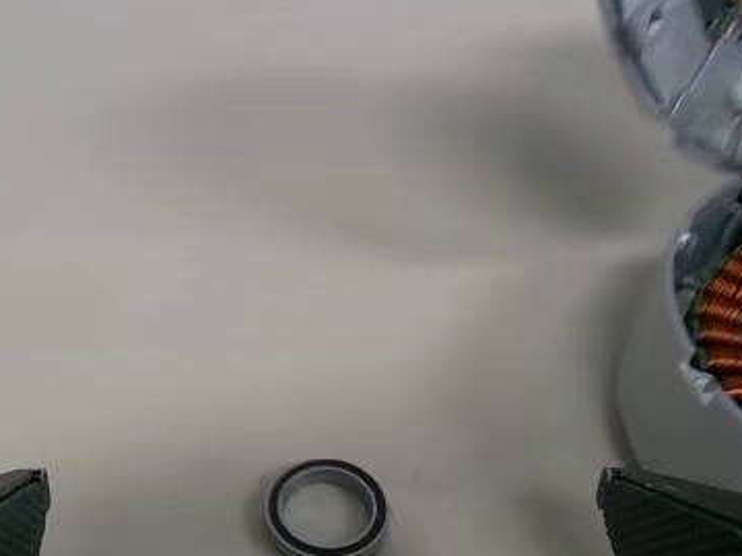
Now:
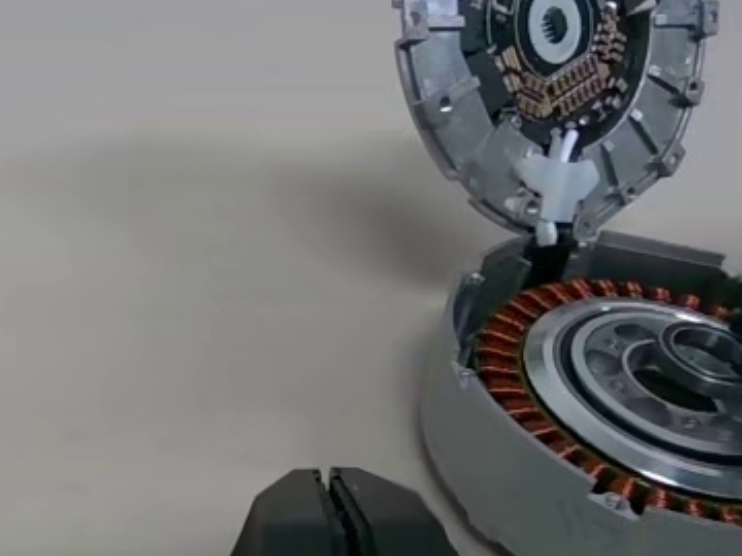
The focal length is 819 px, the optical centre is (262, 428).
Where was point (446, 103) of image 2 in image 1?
[655, 20]
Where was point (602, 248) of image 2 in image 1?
out of view
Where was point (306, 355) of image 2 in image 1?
[468, 334]
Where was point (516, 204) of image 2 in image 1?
[731, 139]
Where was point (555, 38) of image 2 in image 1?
out of view
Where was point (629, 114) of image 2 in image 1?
out of view
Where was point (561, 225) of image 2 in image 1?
out of view
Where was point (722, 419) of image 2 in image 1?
out of view
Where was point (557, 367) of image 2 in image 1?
out of view
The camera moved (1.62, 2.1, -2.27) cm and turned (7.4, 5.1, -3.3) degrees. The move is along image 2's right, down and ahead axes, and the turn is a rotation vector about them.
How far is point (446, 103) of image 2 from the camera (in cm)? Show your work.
Same point in image 1: (655, 20)
Lens distortion: too large to triangulate
Depth by eye ≈ 16.1 cm
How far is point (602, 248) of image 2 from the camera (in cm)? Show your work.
Same point in image 1: out of view, so can't triangulate
Depth by eye ≈ 18.1 cm
